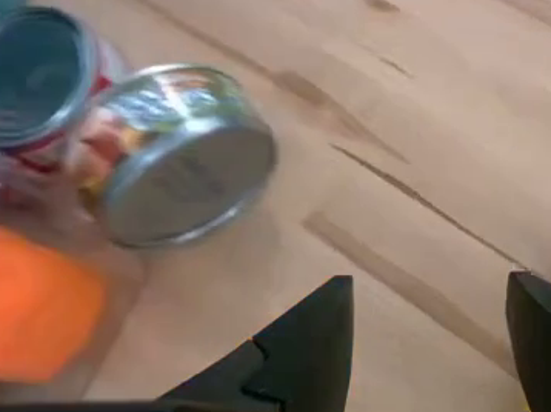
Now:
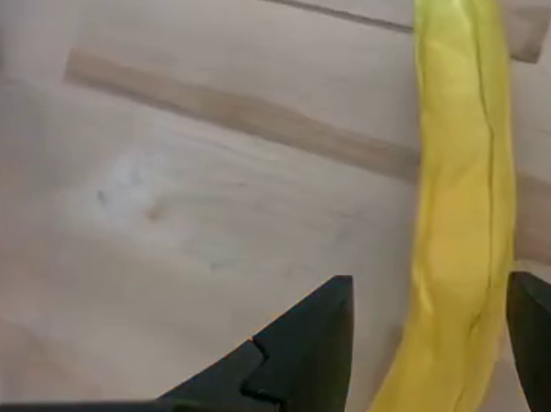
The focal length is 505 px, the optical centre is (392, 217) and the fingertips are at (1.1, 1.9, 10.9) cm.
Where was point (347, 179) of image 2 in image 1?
[476, 362]
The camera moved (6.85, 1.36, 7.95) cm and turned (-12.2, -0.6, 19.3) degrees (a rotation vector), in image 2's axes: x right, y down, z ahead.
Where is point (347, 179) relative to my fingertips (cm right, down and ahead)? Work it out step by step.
Same point in image 1: (476, 362)
Lens distortion: small
With the camera's turn undone = (476, 362) rotated by (12.2, 0.6, -19.3) degrees = (503, 218)
Parallax in x = 503 - 347 = 156 px
Pixels from centre = 503 - 392 = 111 px
Depth = (focal length * move right - pixels from centre * move ahead) / parallax = (505 * 6.85 - 111 * 7.95) / 156 = (3459.25 - 882.45) / 156 = 2576.8 / 156 = 16.5 cm
Right of the camera = (x - centre x) * depth / focal length = (347 - 392) * 16.5 / 505 = -1.5 cm
Down from the camera = (y - centre y) * depth / focal length = (179 - 217) * 16.5 / 505 = -1.2 cm
Offset = (right, down, depth) - fingertips = (-1.5, -1.2, 16.5) - (1.1, 1.9, 10.9) = (-2.6, -3.1, 5.6) cm
Between the fingers? no
